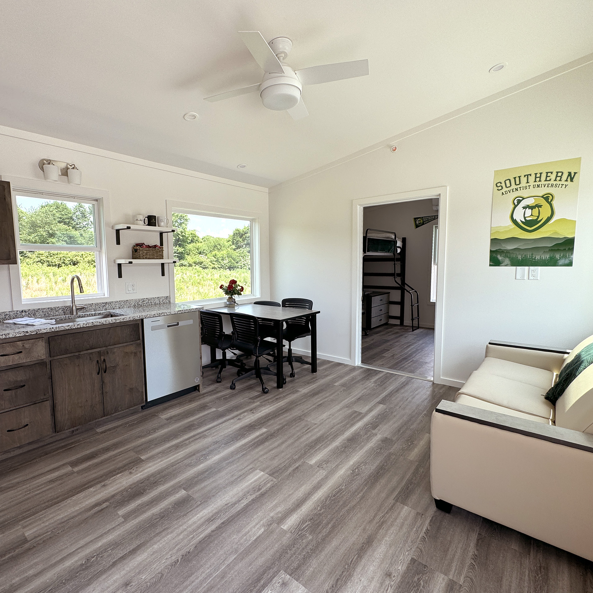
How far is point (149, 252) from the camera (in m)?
3.701
